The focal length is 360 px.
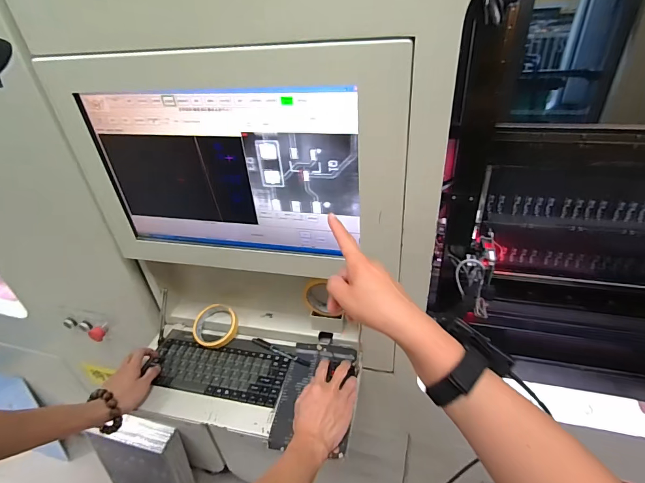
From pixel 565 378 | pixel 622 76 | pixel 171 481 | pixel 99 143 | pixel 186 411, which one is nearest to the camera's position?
pixel 99 143

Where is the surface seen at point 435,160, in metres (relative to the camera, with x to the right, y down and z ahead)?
(0.137, -0.098, 0.443)

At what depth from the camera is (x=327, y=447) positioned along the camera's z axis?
0.534 metres

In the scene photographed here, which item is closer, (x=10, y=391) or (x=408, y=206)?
(x=408, y=206)

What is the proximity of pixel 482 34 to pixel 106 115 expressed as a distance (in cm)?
58.3

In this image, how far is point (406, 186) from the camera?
1.552 ft

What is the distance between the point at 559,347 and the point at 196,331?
3.157ft

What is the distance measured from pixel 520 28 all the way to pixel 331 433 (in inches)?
63.07

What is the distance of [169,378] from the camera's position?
690 mm

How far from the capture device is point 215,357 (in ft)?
2.381

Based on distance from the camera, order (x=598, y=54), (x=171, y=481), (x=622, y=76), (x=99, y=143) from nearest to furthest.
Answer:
(x=99, y=143)
(x=171, y=481)
(x=622, y=76)
(x=598, y=54)

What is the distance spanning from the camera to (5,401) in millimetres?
1348

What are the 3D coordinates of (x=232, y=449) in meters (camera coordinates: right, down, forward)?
(-0.281, 0.651, 1.142)

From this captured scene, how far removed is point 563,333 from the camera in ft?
3.208

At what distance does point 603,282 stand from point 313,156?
0.821 metres

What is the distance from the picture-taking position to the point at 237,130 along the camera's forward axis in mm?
494

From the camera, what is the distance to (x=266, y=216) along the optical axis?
0.568 m

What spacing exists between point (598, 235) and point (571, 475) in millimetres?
721

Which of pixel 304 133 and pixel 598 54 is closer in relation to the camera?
pixel 304 133

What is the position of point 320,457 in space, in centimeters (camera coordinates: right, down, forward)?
(-0.2, 29.7, 50.3)

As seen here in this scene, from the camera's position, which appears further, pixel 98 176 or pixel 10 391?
pixel 10 391

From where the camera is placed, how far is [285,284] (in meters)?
0.790

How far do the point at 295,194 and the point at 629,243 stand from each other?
779 mm
